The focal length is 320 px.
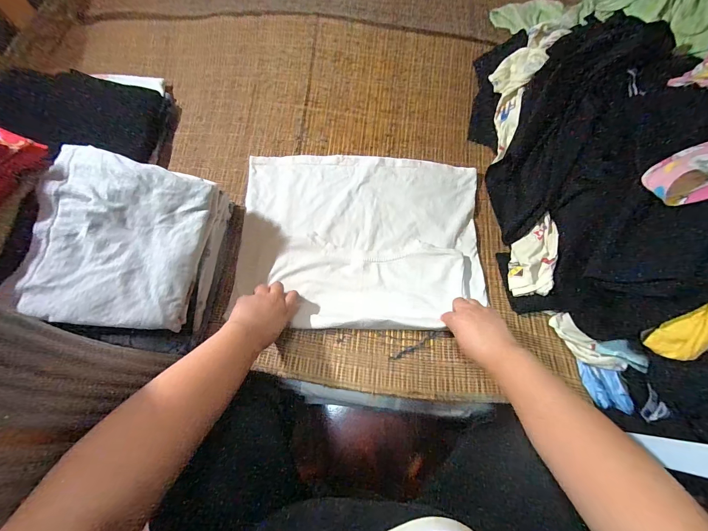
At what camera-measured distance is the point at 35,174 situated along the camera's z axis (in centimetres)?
42.4

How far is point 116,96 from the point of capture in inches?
24.13

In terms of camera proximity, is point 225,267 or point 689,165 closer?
point 689,165

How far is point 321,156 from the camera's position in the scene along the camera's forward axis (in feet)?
2.095

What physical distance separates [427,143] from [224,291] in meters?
0.484

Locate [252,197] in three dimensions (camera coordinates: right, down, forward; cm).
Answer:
(-19.2, -12.8, 60.1)

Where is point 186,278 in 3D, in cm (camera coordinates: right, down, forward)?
(-22.5, 1.8, 42.7)

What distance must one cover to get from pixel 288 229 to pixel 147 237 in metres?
0.219

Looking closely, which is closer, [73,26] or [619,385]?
[619,385]

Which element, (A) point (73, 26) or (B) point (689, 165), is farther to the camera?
(A) point (73, 26)

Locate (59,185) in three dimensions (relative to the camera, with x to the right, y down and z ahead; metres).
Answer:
(-0.376, -0.102, 0.406)

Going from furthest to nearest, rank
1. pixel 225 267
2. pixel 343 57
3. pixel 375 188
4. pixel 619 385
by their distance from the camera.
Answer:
pixel 343 57
pixel 375 188
pixel 225 267
pixel 619 385

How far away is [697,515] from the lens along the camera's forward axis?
226 millimetres

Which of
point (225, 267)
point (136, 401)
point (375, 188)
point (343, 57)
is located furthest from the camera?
point (343, 57)

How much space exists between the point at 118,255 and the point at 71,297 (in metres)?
0.069

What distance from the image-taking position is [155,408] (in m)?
0.268

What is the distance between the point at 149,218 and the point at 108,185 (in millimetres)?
64

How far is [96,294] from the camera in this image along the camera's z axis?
38.5 centimetres

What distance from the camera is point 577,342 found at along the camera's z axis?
1.550ft

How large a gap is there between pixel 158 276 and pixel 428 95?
613 mm

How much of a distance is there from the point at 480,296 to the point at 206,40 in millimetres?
770

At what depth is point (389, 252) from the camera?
1.860 feet

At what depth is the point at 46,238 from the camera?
38.9 centimetres
